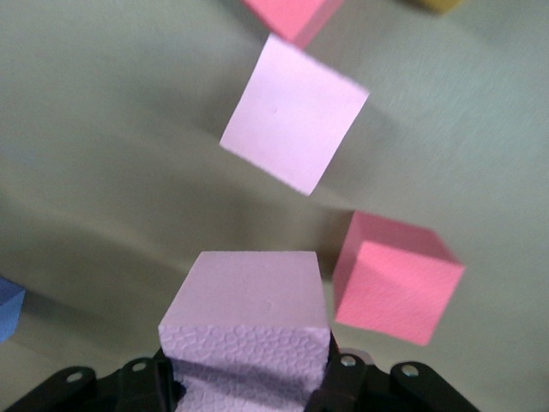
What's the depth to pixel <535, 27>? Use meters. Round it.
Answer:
0.20
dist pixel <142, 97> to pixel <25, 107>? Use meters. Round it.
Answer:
0.10
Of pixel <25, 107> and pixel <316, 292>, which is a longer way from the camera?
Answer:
pixel <25, 107>
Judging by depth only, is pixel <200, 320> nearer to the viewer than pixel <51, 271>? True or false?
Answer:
True.
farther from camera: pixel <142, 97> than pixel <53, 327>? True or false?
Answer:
False.
